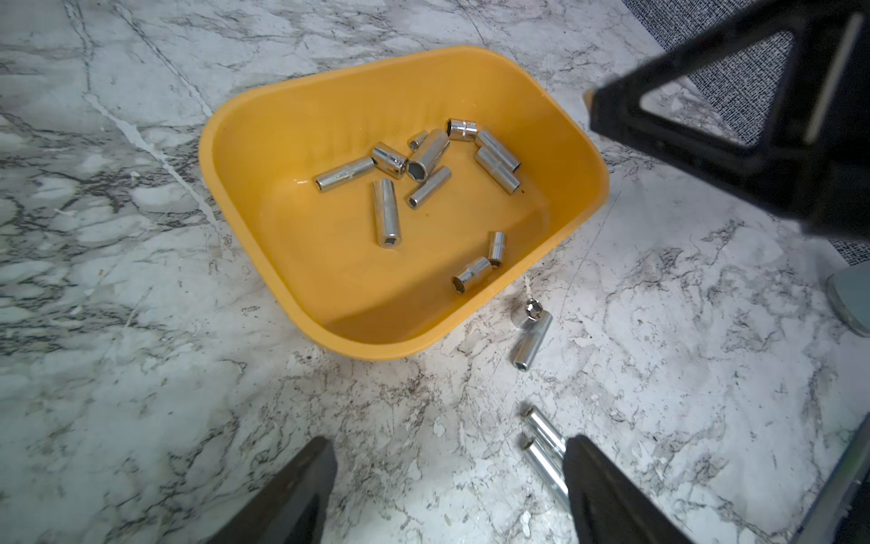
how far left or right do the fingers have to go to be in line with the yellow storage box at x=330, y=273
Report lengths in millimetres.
Left 73 millimetres
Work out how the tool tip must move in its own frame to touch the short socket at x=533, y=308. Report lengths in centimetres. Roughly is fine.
Right 6 centimetres; down 3 centimetres; forward 12 centimetres
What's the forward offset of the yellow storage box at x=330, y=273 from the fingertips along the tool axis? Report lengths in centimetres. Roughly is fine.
Roughly 11 centimetres
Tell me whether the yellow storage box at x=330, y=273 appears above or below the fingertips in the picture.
Above
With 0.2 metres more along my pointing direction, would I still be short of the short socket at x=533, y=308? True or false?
False
